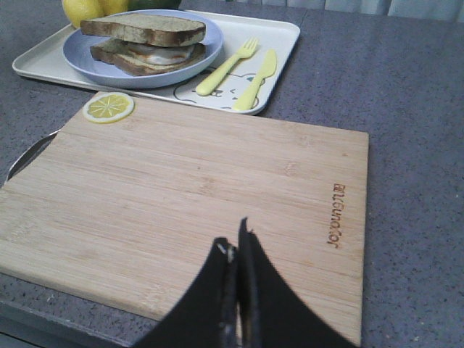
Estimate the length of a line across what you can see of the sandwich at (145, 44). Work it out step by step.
True size ≈ 15.5 cm
Opposite edges: (96, 44), (202, 44)
Size in pixels = 202 - 96 = 106 px
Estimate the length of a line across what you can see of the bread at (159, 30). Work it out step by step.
True size ≈ 16.2 cm
Opposite edges: (81, 22), (204, 35)
Size in pixels = sqrt((204 - 81)^2 + (35 - 22)^2) = 124 px
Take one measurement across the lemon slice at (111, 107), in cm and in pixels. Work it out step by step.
True size ≈ 5.9 cm
Opposite edges: (83, 107), (133, 107)
Size in pixels = 133 - 83 = 50 px
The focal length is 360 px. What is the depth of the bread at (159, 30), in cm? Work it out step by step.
Distance = focal length * true size / size in pixels = 360 * 16.2 / 124 = 47.0 cm
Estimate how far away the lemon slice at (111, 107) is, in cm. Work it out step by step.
Distance = focal length * true size / size in pixels = 360 * 5.9 / 50 = 42.5 cm
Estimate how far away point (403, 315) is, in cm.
26.2
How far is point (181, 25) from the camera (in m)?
0.472
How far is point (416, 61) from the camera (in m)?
0.526
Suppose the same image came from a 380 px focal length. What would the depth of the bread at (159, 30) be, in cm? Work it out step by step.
Distance = focal length * true size / size in pixels = 380 * 16.2 / 124 = 49.6 cm
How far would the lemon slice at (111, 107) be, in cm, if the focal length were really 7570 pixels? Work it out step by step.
Distance = focal length * true size / size in pixels = 7570 * 5.9 / 50 = 893.3 cm
